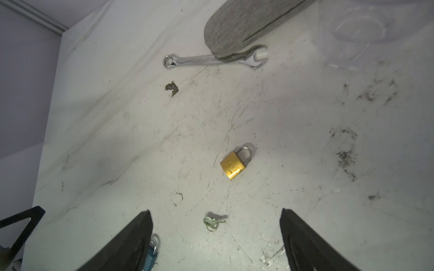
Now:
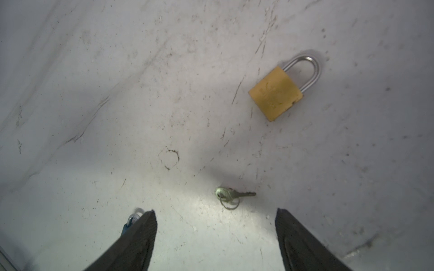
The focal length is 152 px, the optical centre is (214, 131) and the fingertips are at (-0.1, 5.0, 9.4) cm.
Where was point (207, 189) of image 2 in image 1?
[199, 218]
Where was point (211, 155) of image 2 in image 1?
[201, 197]
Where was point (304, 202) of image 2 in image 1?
[251, 226]
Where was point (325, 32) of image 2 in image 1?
[255, 135]
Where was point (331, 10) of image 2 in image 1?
[257, 125]
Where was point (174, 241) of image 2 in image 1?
[178, 257]
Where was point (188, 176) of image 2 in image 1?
[188, 210]
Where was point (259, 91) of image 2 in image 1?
[225, 162]
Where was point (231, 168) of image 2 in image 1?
[213, 205]
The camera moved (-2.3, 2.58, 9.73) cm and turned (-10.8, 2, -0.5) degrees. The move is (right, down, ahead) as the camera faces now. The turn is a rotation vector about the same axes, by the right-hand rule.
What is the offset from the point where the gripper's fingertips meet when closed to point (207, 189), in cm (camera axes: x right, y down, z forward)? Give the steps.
In image 1: (199, 218)
Lens distortion: small
Corrected for the turn = (199, 218) rotated by (10.8, -2, 0.5) degrees = (194, 183)
Shift in x = 194 - 207 = -13 px
Pixels from centre = 194 - 214 = -20 px
Depth = (focal length × move right - pixels from centre × move ahead) / shift = (152 × (-2.3) - (-20) × 9.73) / (-13) = (-349.6 - (-194.6)) / (-13) = -155 / (-13) = 11.9 cm
Right of the camera ≈ -0.6 cm
Down from the camera ≈ 4.3 cm
From the fingertips = (right, down, depth) - fingertips = (-0.6, 4.3, 11.9) - (-0.1, 5.0, 9.4) = (-0.5, -0.7, 2.5) cm
Would closing now pinch that exact spot? no
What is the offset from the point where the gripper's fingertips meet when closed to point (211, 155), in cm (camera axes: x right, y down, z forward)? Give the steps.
In image 1: (201, 197)
Lens distortion: small
Corrected for the turn = (201, 197) rotated by (10.8, -2, 0.5) degrees = (196, 165)
Shift in x = 196 - 211 = -15 px
Pixels from centre = 196 - 214 = -18 px
Depth = (focal length × move right - pixels from centre × move ahead) / shift = (152 × (-2.3) - (-18) × 9.73) / (-15) = (-349.6 - (-175.14)) / (-15) = -174.46 / (-15) = 11.6 cm
Right of the camera = (x - centre x) × depth / focal length = (211 - 214) × 11.6 / 152 = -0.2 cm
Down from the camera = (y - centre y) × depth / focal length = (155 - 131) × 11.6 / 152 = 1.8 cm
From the fingertips = (right, down, depth) - fingertips = (-0.2, 1.8, 11.6) - (-0.1, 5.0, 9.4) = (-0.1, -3.2, 2.2) cm
Would closing now pinch that exact spot? no
